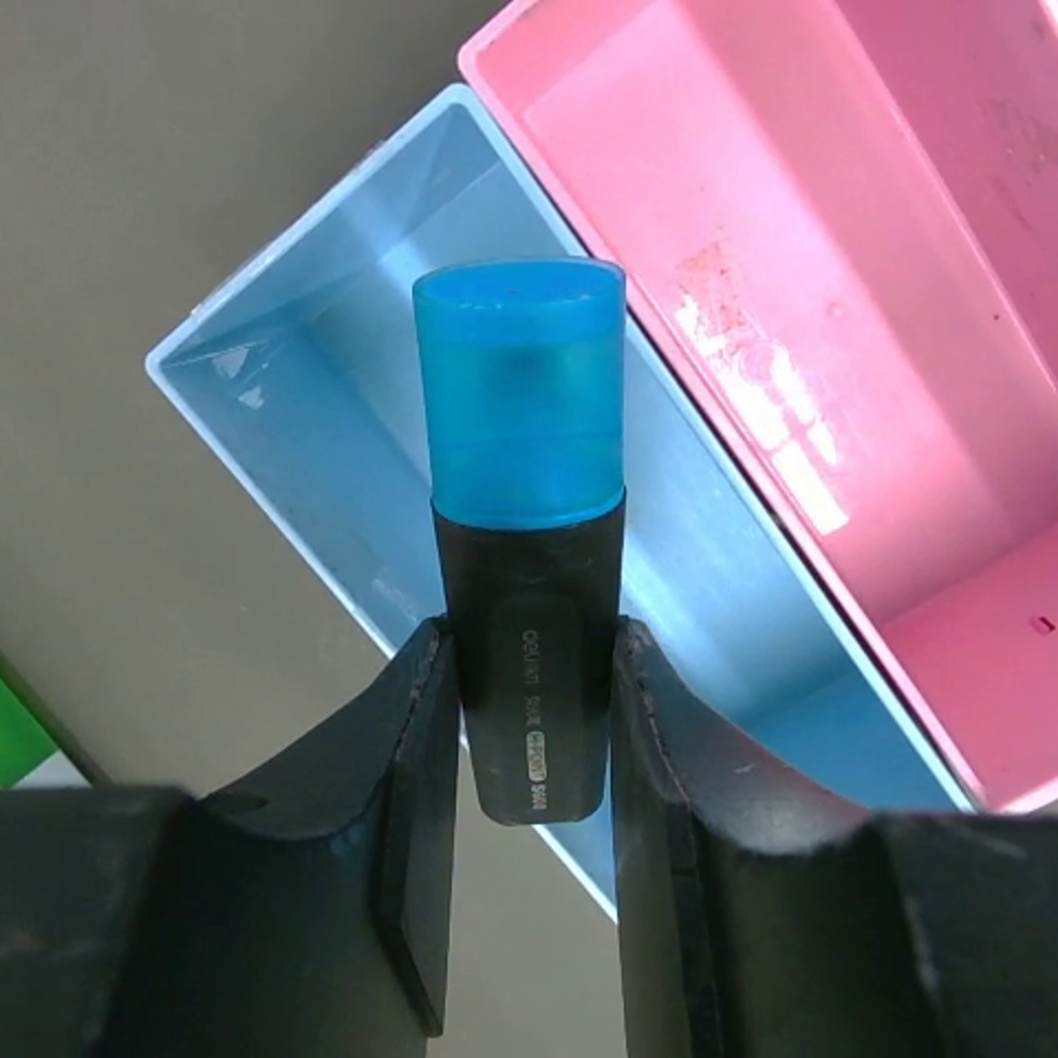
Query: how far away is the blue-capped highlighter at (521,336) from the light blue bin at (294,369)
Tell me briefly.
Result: roughly 11.6 cm
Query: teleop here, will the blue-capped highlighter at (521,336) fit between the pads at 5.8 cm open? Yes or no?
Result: yes
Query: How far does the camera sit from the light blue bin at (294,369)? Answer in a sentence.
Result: The camera is 19.9 cm from the light blue bin at (294,369).
